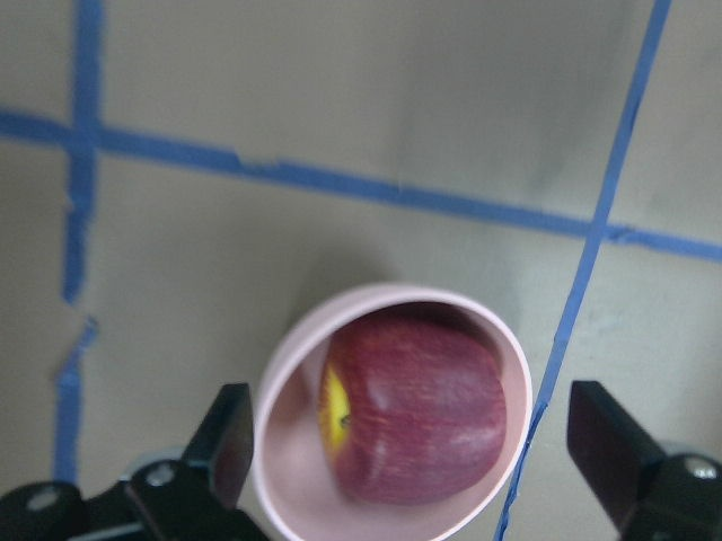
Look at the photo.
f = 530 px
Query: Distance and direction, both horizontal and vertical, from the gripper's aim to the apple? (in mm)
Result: 4 millimeters to the right and 22 millimeters down
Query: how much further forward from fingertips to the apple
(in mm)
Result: 37 millimeters
